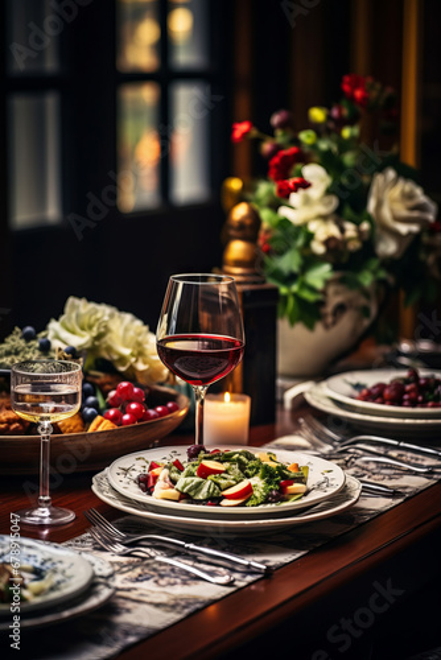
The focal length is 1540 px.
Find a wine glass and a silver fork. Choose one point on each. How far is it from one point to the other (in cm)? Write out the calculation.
Wine glass: at (201, 333), depth ≈ 162.9 cm
Silver fork: at (169, 543), depth ≈ 147.9 cm
Difference in the image plane ≈ 20.3 cm
Depth difference = 162.9 - 147.9 = 15.0 cm
Distance = sqrt(difference in the image plane^2 + depth difference^2) = sqrt(20.3^2 + 15.0^2) = 25.2 cm
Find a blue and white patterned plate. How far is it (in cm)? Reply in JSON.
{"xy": [139, 462], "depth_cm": 164.0}
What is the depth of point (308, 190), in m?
2.120
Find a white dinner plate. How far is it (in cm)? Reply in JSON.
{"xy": [225, 523], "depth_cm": 147.6}
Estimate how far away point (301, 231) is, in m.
2.120
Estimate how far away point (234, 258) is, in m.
2.062
